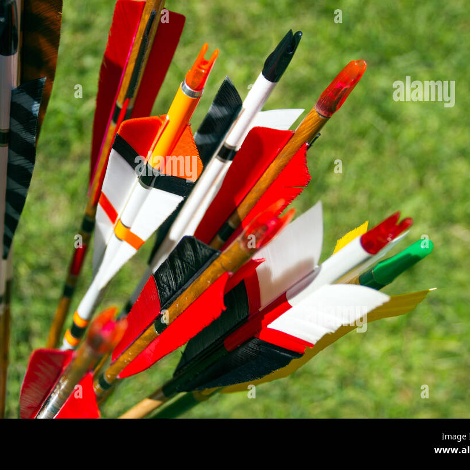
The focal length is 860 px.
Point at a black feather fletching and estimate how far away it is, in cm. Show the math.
Location: (208, 140)
Edges: (150, 260), (233, 86)
Size in pixels = √((233 − 150)² + (260 − 86)²) = 193 px
True size ≈ 9.0 cm
Depth = focal length × true size / size in pixels = 860 × 9.0 / 193 = 40.1 cm
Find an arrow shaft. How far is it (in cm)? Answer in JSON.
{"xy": [110, 134], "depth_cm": 41.5}
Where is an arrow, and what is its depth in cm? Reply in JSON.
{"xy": [0, 172], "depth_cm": 38.5}
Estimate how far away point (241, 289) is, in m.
0.38
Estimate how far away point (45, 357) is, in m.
0.40
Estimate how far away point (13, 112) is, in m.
0.37
